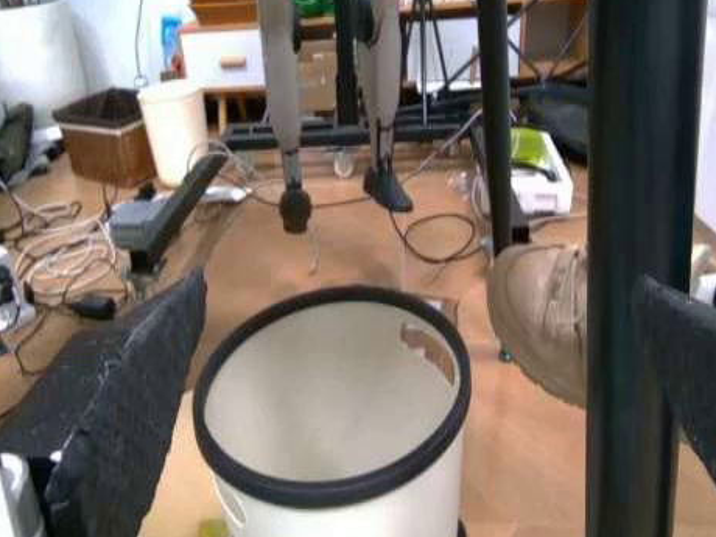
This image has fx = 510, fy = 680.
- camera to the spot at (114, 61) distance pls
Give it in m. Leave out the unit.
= 2.59
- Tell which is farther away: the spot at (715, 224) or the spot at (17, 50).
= spot at (17, 50)
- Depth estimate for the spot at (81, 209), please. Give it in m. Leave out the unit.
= 1.93
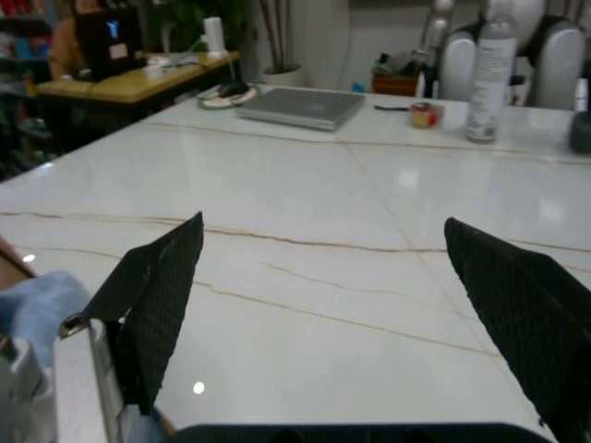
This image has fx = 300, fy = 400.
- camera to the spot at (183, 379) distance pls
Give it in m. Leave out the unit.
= 0.29
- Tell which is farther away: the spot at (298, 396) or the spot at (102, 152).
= spot at (102, 152)
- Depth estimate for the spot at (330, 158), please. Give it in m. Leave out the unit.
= 0.59
